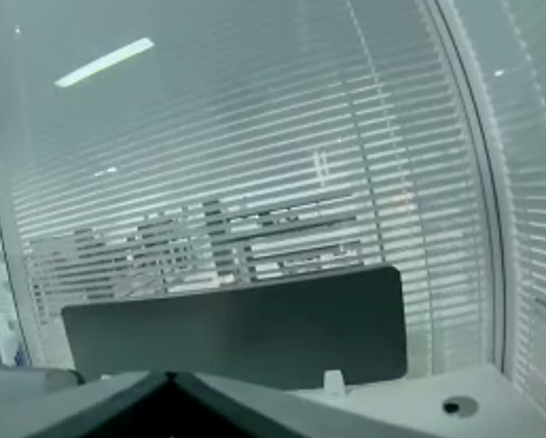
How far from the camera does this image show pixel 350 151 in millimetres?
658

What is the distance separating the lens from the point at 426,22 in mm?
618

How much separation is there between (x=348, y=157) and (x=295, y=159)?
0.347 ft

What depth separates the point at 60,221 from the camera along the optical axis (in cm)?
70.9

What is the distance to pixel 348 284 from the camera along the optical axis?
0.651 metres

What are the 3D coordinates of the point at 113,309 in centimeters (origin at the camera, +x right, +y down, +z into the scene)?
(-37.6, 22.8, 69.2)

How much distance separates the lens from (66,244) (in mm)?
712

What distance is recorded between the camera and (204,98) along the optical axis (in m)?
0.672

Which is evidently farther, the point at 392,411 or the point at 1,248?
the point at 1,248

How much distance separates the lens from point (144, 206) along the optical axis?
696 millimetres

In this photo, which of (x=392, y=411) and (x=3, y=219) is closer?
(x=392, y=411)

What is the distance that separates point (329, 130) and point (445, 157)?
23.8cm

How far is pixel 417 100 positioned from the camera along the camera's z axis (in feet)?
2.085

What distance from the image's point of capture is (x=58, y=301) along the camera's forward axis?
2.365ft

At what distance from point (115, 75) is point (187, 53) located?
0.191m

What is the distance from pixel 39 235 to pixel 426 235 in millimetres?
942

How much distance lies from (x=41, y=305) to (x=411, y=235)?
3.110ft

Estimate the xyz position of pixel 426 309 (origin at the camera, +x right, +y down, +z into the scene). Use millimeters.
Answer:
(322, 184, 662)

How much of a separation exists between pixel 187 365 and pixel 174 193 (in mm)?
399

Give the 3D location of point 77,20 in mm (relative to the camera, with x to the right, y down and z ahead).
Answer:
(-496, -552, 665)
